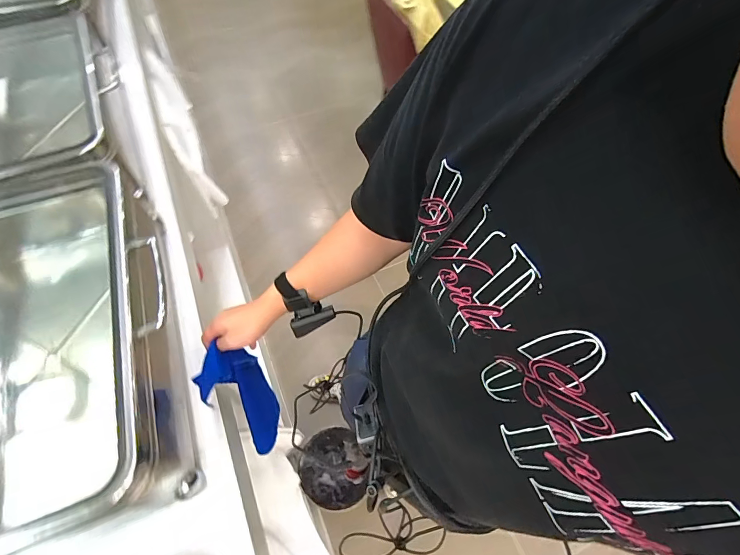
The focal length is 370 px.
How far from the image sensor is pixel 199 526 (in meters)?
0.591

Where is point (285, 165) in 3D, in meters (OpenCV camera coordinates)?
(-0.496, -0.656, 2.173)

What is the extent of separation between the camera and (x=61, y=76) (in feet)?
3.203

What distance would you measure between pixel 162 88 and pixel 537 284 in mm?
1712

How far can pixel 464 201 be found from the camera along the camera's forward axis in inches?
9.25

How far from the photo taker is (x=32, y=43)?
918 millimetres

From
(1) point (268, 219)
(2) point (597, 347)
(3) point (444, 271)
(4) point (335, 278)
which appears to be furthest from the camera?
(1) point (268, 219)

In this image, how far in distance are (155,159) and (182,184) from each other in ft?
0.917

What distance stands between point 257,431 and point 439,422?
1.603 feet

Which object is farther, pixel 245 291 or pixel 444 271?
pixel 245 291

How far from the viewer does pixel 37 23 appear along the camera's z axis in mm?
911

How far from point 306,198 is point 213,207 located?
642 millimetres

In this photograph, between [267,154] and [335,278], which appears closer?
[335,278]

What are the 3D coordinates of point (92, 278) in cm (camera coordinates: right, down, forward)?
(-52.3, 0.2, 69.9)

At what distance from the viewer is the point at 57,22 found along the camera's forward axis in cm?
92.2

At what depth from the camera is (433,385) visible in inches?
13.07

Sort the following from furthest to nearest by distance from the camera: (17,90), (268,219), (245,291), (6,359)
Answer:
(268,219)
(245,291)
(17,90)
(6,359)

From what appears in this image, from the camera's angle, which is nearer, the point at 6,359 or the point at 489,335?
the point at 489,335

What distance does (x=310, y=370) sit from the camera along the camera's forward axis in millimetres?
1431

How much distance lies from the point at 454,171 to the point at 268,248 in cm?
165.6

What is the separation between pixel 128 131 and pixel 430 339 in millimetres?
1038

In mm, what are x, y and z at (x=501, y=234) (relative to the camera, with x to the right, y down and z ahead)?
(76, -25, 215)

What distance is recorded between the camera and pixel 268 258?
1787 mm
